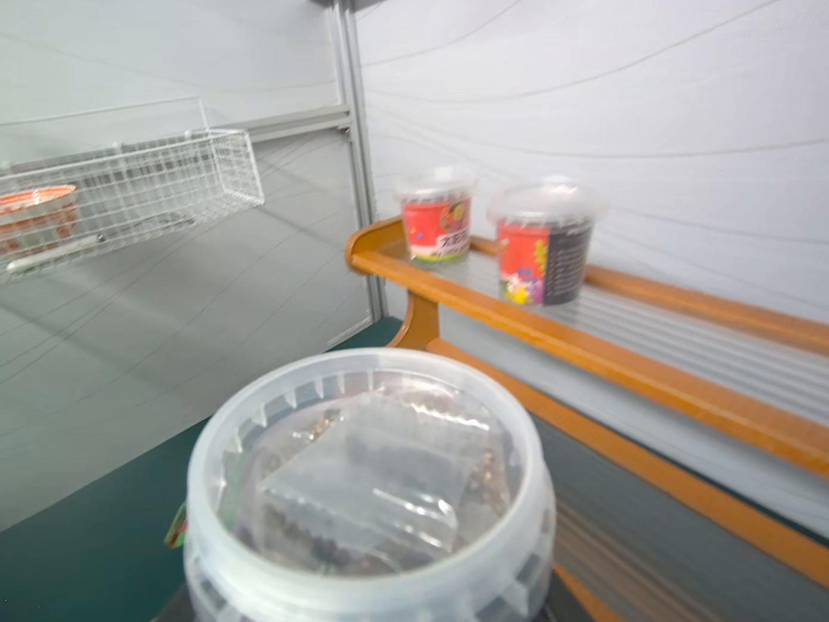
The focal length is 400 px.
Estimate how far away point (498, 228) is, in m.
0.26
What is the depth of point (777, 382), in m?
0.20
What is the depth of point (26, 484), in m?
0.57
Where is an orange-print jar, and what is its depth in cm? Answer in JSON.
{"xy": [432, 194], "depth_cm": 31.3}
